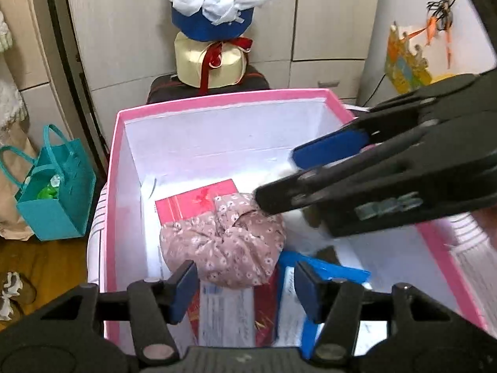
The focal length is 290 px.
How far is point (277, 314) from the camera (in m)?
0.202
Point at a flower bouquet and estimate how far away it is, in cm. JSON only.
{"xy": [214, 22], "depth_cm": 55.7}
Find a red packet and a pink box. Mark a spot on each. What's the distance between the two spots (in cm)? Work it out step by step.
Red packet: pixel (196, 201), depth ≈ 30.4 cm
Pink box: pixel (113, 176), depth ≈ 19.1 cm
Difference in the image plane ≈ 4.6 cm
Depth difference = 30.4 − 19.1 = 11.3 cm
Straight-line distance = √(difference in the image plane² + depth difference²) = √(4.6² + 11.3²) = 12.2 cm
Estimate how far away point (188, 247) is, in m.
0.222
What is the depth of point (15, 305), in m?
0.781
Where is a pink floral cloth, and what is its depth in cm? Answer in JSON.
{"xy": [226, 249], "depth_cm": 20.9}
